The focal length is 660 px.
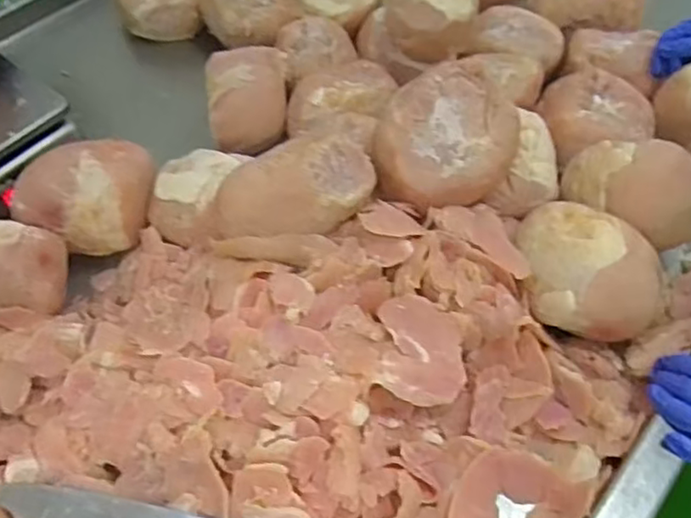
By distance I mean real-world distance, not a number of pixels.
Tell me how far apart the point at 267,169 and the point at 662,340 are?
0.402 m

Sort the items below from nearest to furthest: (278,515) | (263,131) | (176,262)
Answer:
(278,515), (176,262), (263,131)

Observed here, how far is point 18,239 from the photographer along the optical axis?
0.617 m

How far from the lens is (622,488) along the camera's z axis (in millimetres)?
519

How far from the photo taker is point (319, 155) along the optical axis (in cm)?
61.2

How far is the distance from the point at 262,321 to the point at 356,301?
0.293 ft

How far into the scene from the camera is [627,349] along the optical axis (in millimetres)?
622

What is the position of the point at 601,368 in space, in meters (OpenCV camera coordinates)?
(0.234, 0.100, 0.604)

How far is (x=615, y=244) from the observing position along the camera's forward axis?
582 mm

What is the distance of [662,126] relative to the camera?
760mm

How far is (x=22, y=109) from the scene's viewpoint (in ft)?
2.490

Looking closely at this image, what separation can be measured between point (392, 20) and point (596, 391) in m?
0.481

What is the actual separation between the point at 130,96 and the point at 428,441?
685 mm

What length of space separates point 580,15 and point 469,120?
370mm

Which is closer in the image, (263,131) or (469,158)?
(469,158)

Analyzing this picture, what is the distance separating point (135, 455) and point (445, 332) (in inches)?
11.20

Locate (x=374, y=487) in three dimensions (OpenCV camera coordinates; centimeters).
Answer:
(2.3, 18.3, 52.8)

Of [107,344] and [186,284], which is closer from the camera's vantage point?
[107,344]

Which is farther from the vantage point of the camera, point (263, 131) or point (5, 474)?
point (263, 131)

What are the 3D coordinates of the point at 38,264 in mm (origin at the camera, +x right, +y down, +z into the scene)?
(-294, 5, 631)

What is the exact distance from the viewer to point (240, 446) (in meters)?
0.536

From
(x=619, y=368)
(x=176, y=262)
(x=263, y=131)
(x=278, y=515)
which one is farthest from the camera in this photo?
(x=263, y=131)

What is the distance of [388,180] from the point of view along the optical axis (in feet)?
2.182
